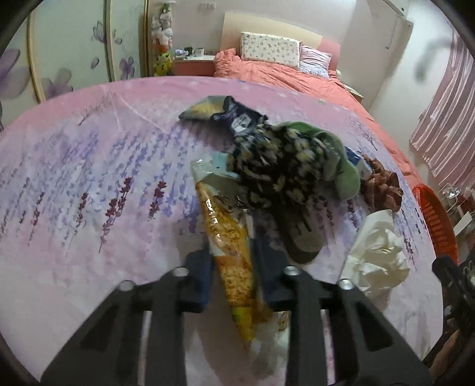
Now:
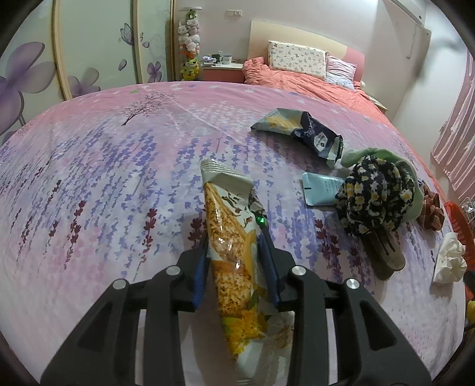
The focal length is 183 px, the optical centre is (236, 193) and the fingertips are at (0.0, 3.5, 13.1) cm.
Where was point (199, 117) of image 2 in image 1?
[138, 112]
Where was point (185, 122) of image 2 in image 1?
[125, 118]
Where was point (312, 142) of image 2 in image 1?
[229, 124]
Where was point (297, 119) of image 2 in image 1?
[221, 103]
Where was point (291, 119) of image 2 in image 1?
[216, 104]
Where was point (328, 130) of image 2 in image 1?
[251, 112]
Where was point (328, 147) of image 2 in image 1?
[249, 127]
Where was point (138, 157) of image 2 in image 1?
[84, 152]
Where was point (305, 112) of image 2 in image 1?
[228, 97]
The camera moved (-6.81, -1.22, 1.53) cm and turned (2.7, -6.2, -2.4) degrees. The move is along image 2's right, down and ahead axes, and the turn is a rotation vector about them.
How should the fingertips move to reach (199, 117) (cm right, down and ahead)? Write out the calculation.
Match in image 1: (138, 112)
Lens distortion: too large to triangulate
Depth by eye ≈ 24.0 cm
Right of the camera ≈ -5.1 cm
Down from the camera ≈ -10.8 cm
Offset = (right, down, depth) - fingertips = (-5.1, -10.8, 24.0) - (0.0, 3.5, 13.1) = (-5.1, -14.3, 10.9) cm
Between the fingers? no
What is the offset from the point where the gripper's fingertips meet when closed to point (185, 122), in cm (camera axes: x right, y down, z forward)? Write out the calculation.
Match in image 1: (125, 118)
Lens distortion: too large to triangulate
Depth by eye ≈ 22.9 cm
Right of the camera ≈ -7.0 cm
Down from the camera ≈ -9.6 cm
Offset = (right, down, depth) - fingertips = (-7.0, -9.6, 22.9) - (0.0, 3.5, 13.1) = (-7.0, -13.1, 9.8) cm
Between the fingers? no
